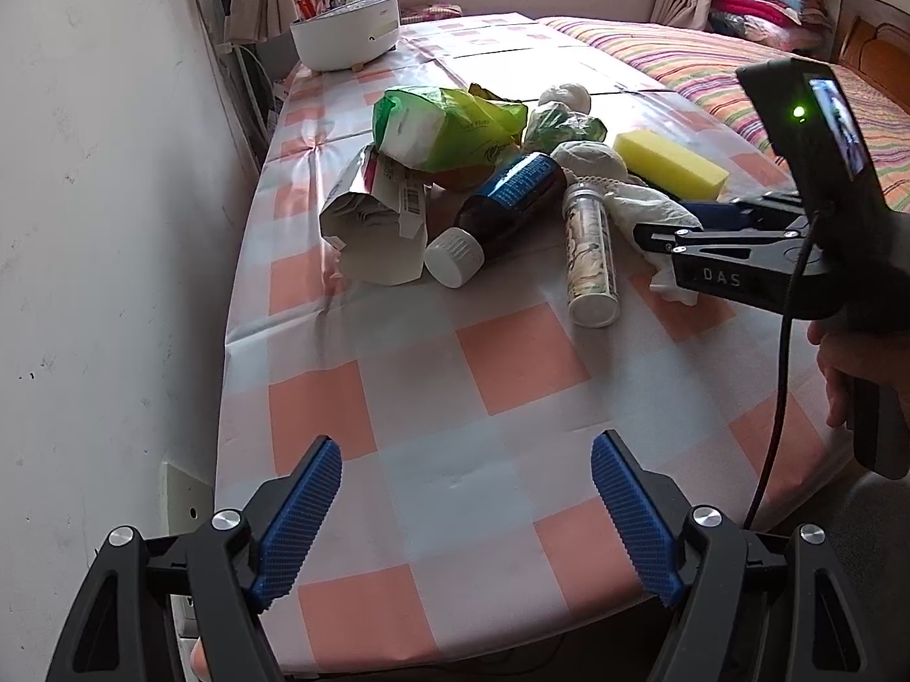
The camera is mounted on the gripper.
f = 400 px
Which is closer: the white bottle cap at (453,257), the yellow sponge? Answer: The white bottle cap.
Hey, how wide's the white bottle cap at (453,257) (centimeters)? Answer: 3.3 cm.
